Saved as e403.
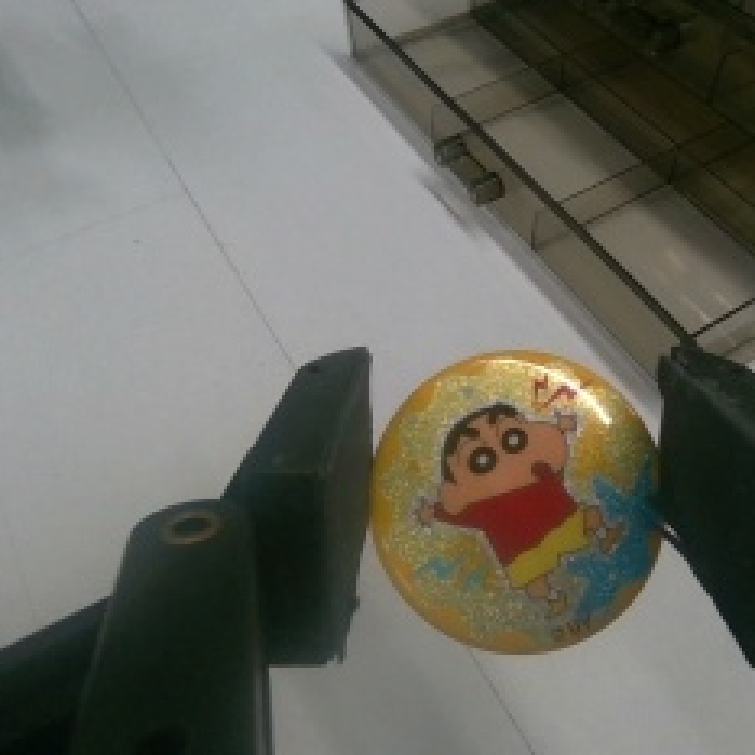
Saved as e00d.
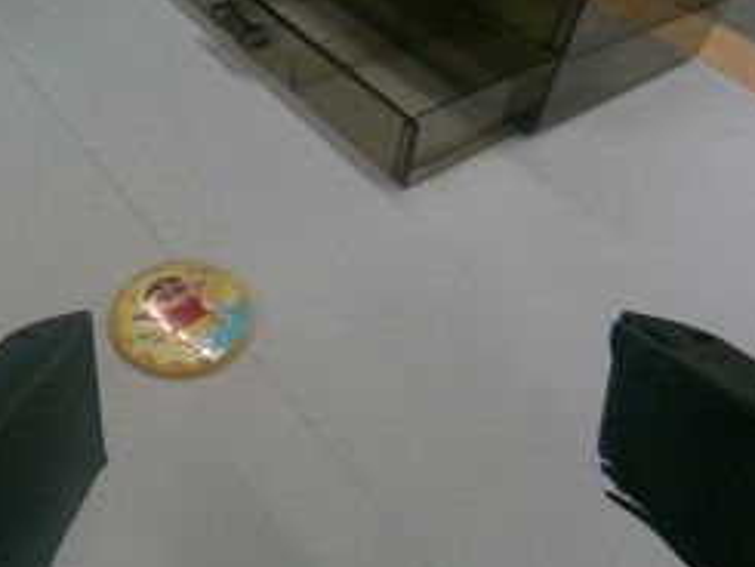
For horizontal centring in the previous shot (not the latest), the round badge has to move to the left.
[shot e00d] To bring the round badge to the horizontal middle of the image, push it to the right.
